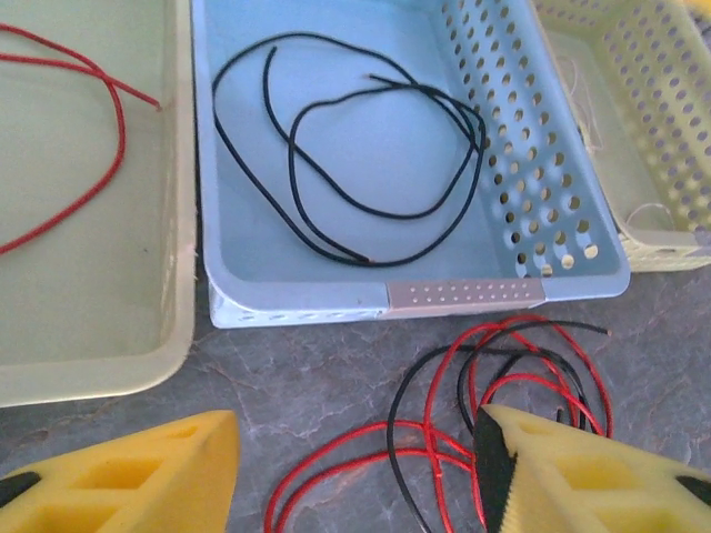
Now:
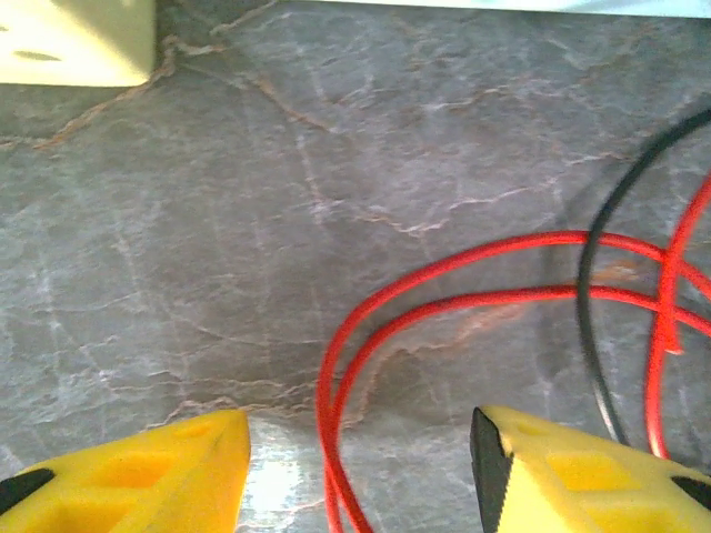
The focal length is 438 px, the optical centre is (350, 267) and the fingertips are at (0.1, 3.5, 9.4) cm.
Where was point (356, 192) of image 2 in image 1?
[270, 418]
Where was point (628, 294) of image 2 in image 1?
[416, 450]
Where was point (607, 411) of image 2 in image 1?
[421, 523]
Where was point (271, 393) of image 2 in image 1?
out of view
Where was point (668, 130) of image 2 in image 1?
[413, 365]
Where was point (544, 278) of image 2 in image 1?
[373, 449]
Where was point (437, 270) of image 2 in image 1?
[318, 454]
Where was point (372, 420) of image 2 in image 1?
out of view
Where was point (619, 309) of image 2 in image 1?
[414, 459]
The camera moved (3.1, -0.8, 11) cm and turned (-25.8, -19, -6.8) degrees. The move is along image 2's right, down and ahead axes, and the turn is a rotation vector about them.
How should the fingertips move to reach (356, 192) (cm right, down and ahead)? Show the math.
In image 1: (270, 418)
Lens distortion: small
Corrected for the turn = (270, 418) rotated by (25.8, 19, 6.8) degrees = (414, 212)
Shift in x = 414 - 356 = 58 px
Pixels from centre = 414 - 350 = 64 px
Depth = (focal length × move right - pixels from centre × move ahead) / shift = (438 × 3.1 - 64 × 11) / 58 = (1357.8 - 704) / 58 = 653.8 / 58 = 11.3 cm
Right of the camera = (x - centre x) × depth / focal length = (356 - 350) × 11.3 / 438 = 0.2 cm
Down from the camera = (y - centre y) × depth / focal length = (192 - 267) × 11.3 / 438 = -1.9 cm
Offset = (right, down, depth) - fingertips = (0.2, -1.9, 11.3) - (0.1, 3.5, 9.4) = (0.1, -5.4, 1.9) cm
If I closed now, would that point be between the fingertips? no
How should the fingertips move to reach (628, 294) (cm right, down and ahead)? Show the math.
In image 1: (416, 450)
Lens distortion: small
Corrected for the turn = (416, 450) rotated by (25.8, 19, 6.8) degrees = (556, 265)
Shift in x = 556 - 628 = -72 px
Pixels from centre = 556 - 350 = 206 px
Depth = (focal length × move right - pixels from centre × move ahead) / shift = (438 × 3.1 - 206 × 11) / (-72) = (1357.8 - 2266) / (-72) = -908.2 / (-72) = 12.6 cm
Right of the camera = (x - centre x) × depth / focal length = (628 - 350) × 12.6 / 438 = 8.0 cm
Down from the camera = (y - centre y) × depth / focal length = (294 - 267) × 12.6 / 438 = 0.8 cm
Offset = (right, down, depth) - fingertips = (8.0, 0.8, 12.6) - (0.1, 3.5, 9.4) = (7.9, -2.7, 3.2) cm
If I closed now, would that point be between the fingertips? no
